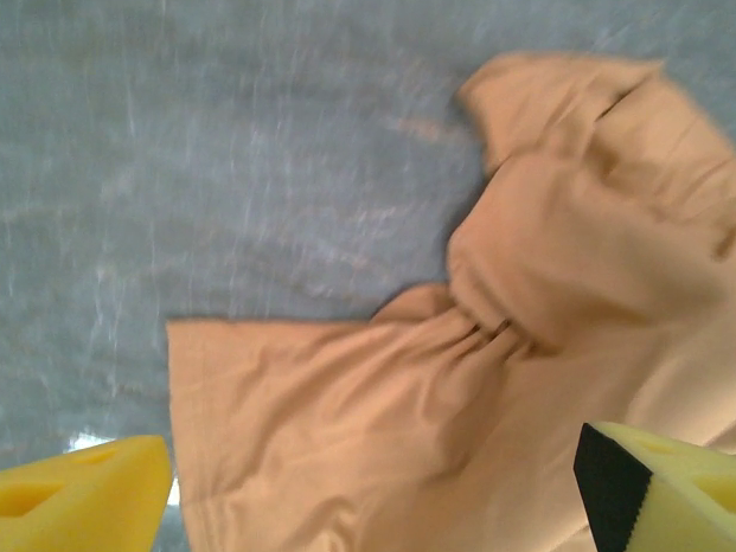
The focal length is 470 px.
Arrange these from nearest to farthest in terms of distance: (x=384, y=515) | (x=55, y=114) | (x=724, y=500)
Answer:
(x=724, y=500) < (x=55, y=114) < (x=384, y=515)

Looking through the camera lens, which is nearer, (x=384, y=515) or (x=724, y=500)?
(x=724, y=500)

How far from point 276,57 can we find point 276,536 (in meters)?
0.258

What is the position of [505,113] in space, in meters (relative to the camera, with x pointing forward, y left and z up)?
(0.268, -0.079, 0.094)

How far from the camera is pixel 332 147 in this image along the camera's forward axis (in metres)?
0.252

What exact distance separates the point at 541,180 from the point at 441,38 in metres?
0.098

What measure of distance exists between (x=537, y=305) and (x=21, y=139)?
0.894 feet

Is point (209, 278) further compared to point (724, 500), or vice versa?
point (209, 278)

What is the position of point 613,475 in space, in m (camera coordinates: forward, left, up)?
(0.078, -0.041, -0.033)

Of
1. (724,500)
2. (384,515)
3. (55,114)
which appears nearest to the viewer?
(724,500)

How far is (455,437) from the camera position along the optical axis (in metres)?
0.256

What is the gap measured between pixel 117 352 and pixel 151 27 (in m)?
0.165

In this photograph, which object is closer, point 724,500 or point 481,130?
point 724,500

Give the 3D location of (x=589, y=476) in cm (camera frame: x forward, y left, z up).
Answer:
(8.4, -4.0, -3.6)

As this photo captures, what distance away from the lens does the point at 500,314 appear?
0.862 ft

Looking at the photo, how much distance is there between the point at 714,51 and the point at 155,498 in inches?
15.19

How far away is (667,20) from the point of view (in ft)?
0.956

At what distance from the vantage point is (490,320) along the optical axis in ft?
0.861

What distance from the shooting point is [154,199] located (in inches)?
9.27

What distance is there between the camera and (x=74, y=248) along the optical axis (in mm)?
229

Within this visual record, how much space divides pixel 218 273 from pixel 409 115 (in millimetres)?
136

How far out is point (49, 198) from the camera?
22.6 cm

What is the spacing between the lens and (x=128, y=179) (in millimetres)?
233
